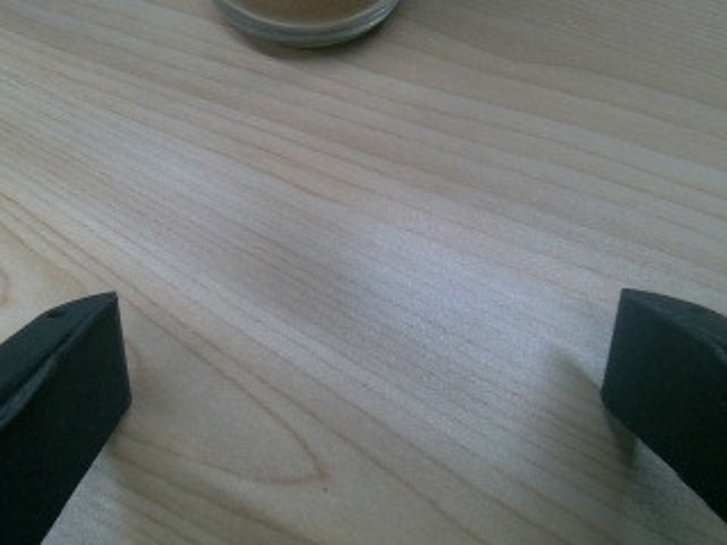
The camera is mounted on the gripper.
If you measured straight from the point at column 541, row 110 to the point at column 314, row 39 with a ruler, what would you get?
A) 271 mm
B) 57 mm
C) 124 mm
B) 57 mm
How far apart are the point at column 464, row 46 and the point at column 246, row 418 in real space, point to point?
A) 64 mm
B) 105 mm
B) 105 mm
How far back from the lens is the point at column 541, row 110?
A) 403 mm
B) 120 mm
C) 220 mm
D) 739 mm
B) 120 mm
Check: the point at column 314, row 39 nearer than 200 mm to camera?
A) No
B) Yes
B) Yes
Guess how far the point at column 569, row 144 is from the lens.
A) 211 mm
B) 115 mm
B) 115 mm
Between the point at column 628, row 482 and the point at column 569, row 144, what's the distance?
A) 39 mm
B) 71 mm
B) 71 mm
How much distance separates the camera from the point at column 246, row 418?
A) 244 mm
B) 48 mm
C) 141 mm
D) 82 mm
D) 82 mm
